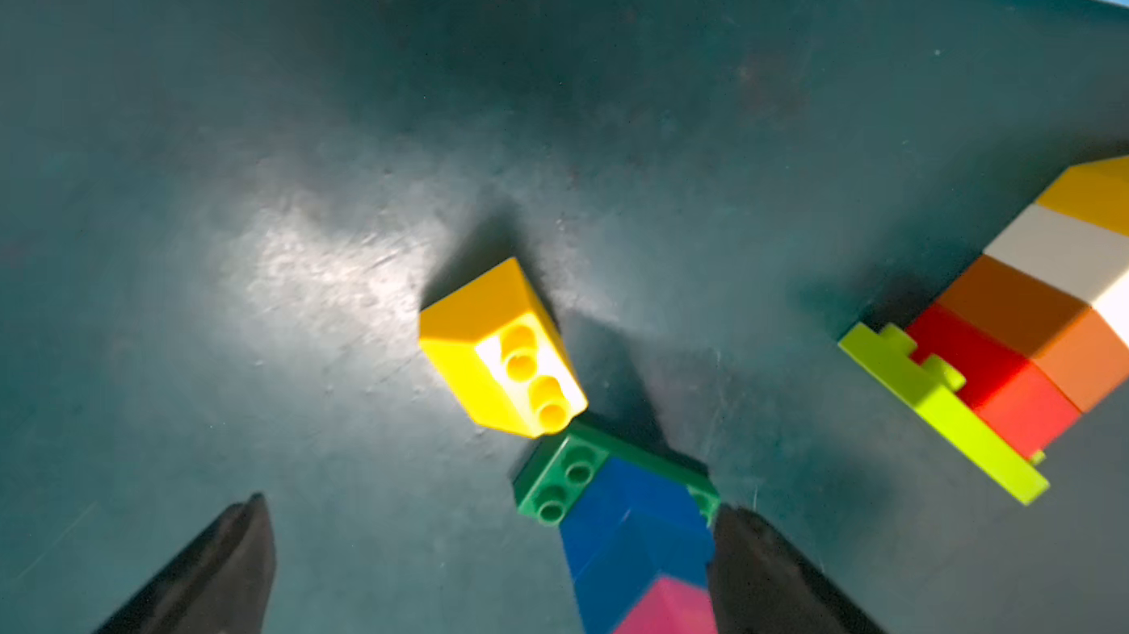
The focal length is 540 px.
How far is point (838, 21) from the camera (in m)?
0.14
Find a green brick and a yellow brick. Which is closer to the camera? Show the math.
Green brick: pixel (568, 456), depth: about 16.3 cm
Yellow brick: pixel (493, 348), depth: about 12.7 cm
Depths: 12.7 < 16.3
Answer: yellow brick
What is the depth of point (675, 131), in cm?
14.2
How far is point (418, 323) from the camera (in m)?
0.14
